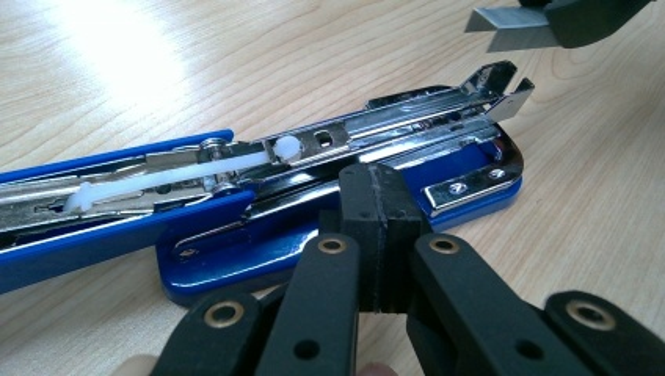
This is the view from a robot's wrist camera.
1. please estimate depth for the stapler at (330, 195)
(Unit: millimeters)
Roughly 104mm
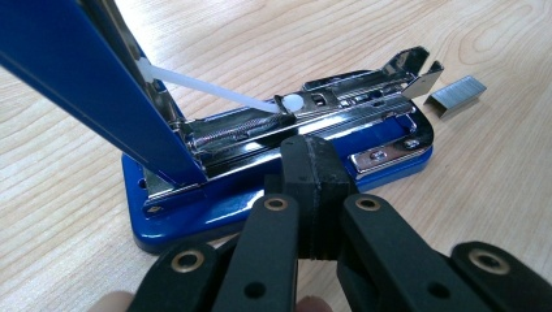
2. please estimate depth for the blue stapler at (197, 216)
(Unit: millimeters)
Roughly 101mm
